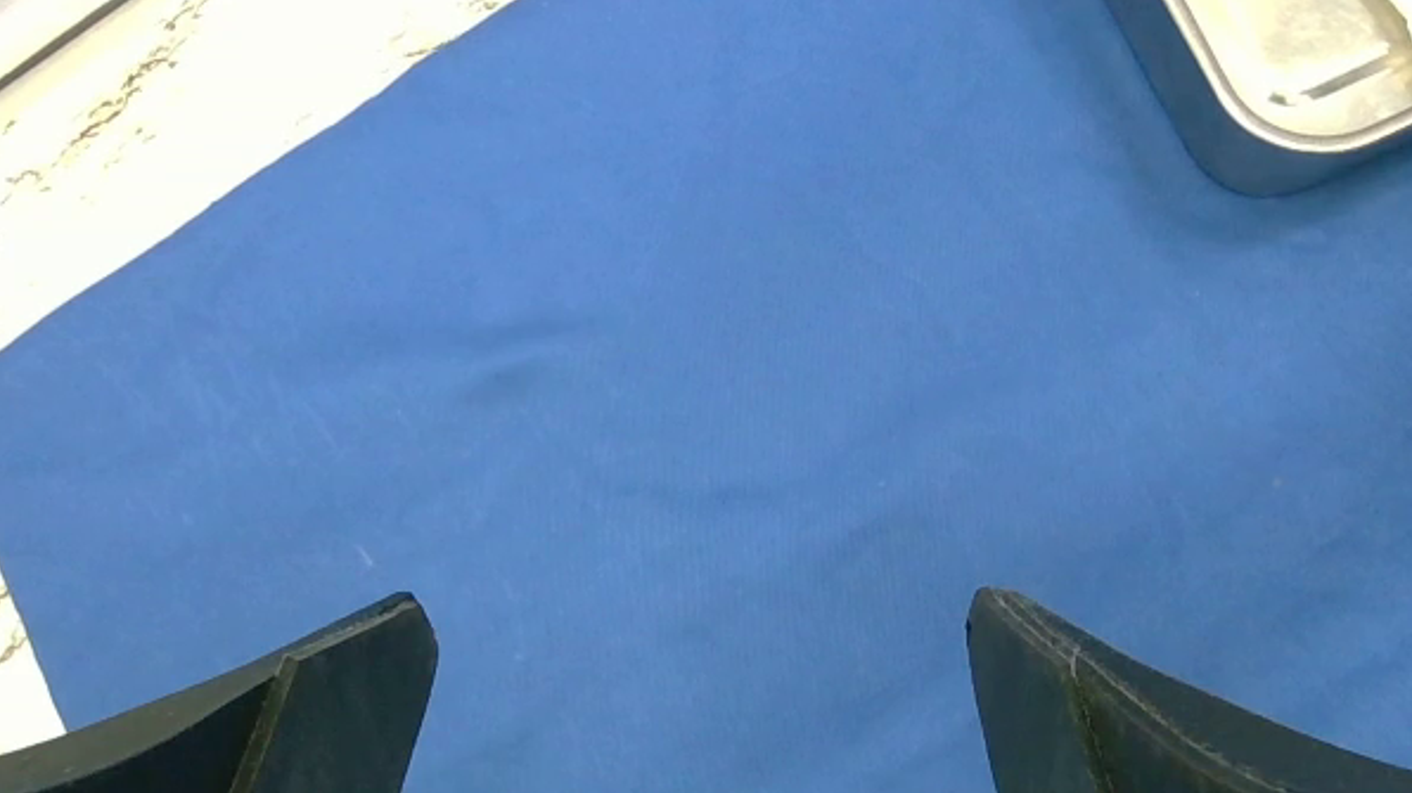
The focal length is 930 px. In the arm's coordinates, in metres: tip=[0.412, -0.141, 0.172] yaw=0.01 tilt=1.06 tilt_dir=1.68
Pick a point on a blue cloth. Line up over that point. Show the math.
Blue cloth: at (790, 289)
Spot straight below the gripper: (797, 637)
Offset right in the picture ≈ -0.001 m
Offset up in the picture ≈ 0.115 m
Picture right, in the arm's axes = (cos(yaw), sin(yaw)) = (cos(0.01), sin(0.01)) = (1.000, 0.010)
Picture up, in the arm's axes = (-sin(yaw), cos(yaw)) = (-0.010, 1.000)
Move = offset right * picture right + offset up * picture up = -0.001 * (1.000, 0.010) + 0.115 * (-0.010, 1.000) = (-0.002, 0.115) m
Target = tip + move = (0.412, -0.141) + (-0.002, 0.115) = (0.410, -0.026) m
Distance to move = sqrt((-0.002)^2 + 0.115^2) = 0.115 m
Lined up already (within 0.02 m)? 0.115 >= 0.02, so no
